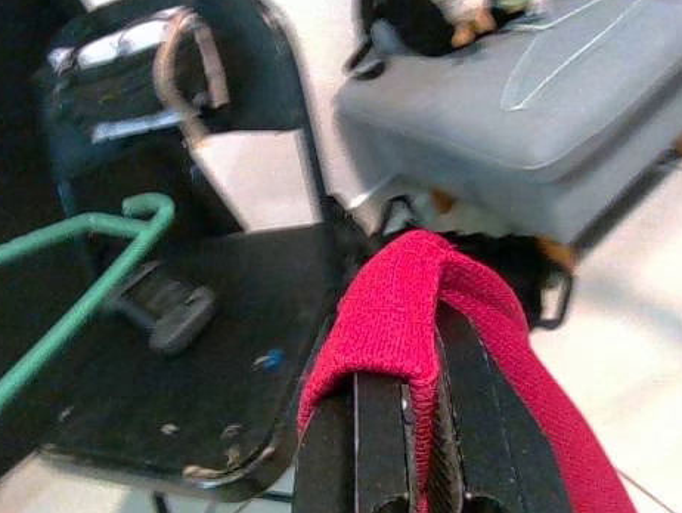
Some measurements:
Find the distance between the red cloth located at column 408, row 303 and the camera.
A: 9 centimetres B: 14 centimetres
Answer: A: 9 centimetres
I'd like the distance from the camera to pixel column 479, row 438.
A: 66 centimetres B: 32 centimetres C: 7 centimetres D: 15 centimetres
Answer: C: 7 centimetres
For this image, is the camera closer to pixel column 71, row 429 or not, when compared with pixel column 180, row 450?
A: No B: Yes
Answer: A: No
Pixel column 267, row 30 and pixel column 353, row 252: which one is nearer to the camera?
A: pixel column 267, row 30 B: pixel column 353, row 252
Answer: A: pixel column 267, row 30
